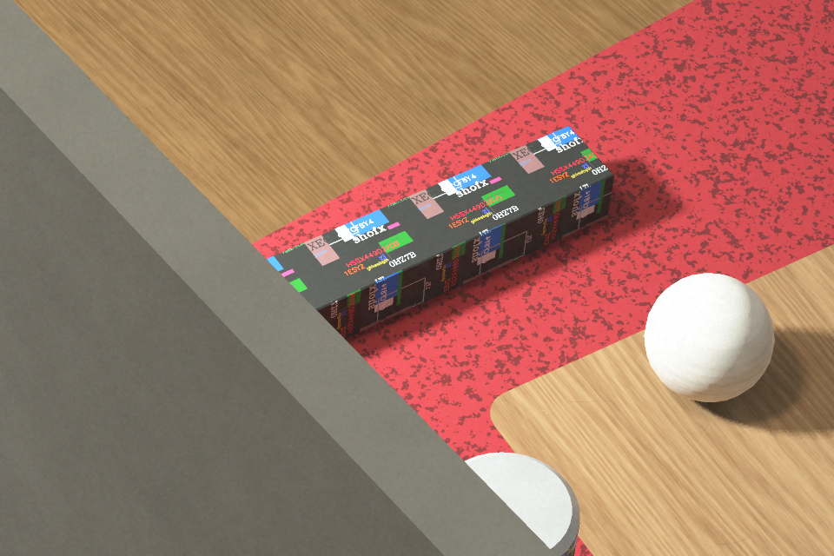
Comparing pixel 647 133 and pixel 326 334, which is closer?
pixel 326 334

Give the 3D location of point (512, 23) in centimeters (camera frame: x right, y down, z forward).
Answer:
(10.5, -28.0, 287.8)

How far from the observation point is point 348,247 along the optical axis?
4.522ft

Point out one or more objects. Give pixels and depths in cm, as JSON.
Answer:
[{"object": "ball", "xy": [709, 337], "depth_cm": 132.1}]

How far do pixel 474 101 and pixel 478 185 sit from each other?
139.2 centimetres

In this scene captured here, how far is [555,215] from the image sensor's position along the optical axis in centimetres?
141.7

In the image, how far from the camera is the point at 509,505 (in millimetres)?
1170

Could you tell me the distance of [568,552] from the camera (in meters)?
1.166

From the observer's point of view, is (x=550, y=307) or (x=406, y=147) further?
(x=406, y=147)

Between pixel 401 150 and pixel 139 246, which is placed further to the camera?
pixel 401 150

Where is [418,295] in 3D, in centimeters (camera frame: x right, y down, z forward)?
(0.1, 0.9, 139.5)

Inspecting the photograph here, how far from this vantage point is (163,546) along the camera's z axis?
72.6 cm

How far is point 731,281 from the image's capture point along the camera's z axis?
1.341 metres

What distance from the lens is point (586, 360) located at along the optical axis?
138.3 centimetres

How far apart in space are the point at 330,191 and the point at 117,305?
2035 millimetres

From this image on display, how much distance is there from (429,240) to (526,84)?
4.753 ft

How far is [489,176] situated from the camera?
141.7 centimetres

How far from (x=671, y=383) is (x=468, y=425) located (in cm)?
10.7
